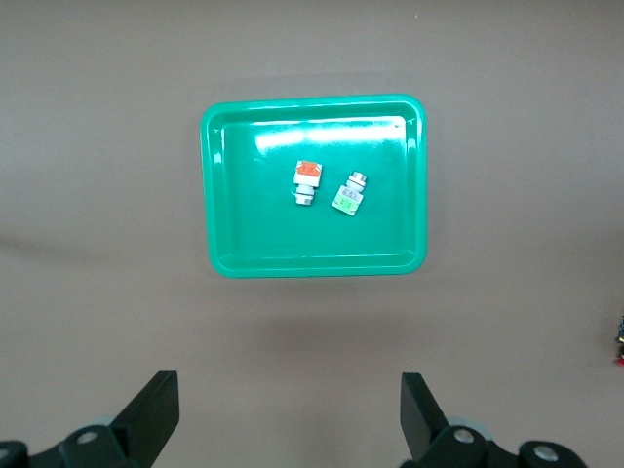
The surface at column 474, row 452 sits 10 centimetres from the camera.
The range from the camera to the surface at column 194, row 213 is 60 centimetres.
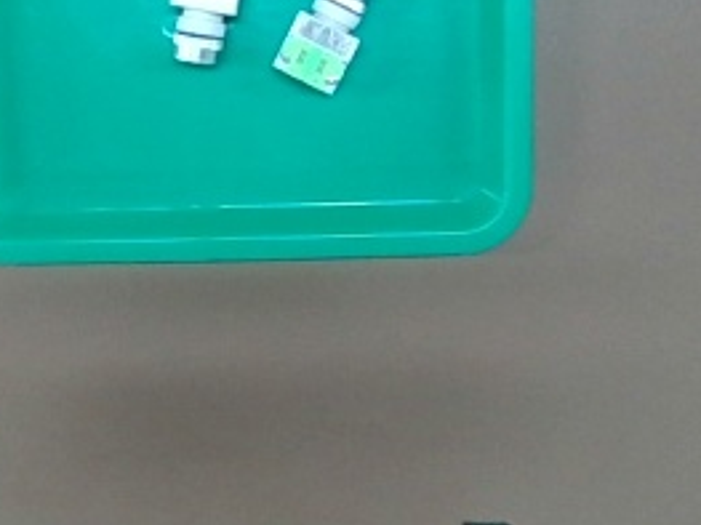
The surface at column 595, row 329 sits 63 centimetres from the camera.
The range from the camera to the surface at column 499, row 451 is 64 centimetres.
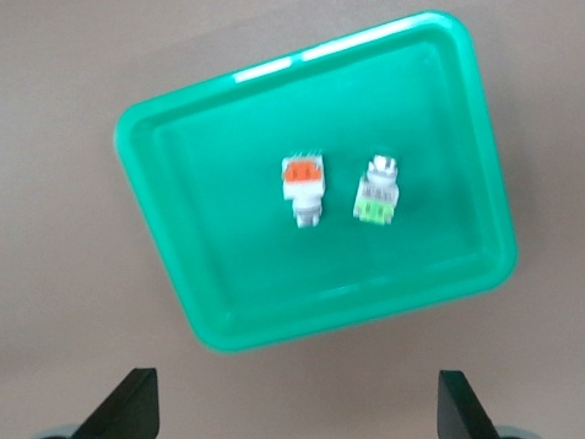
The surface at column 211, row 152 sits 47 centimetres from the camera.
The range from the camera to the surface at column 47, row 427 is 59 centimetres.
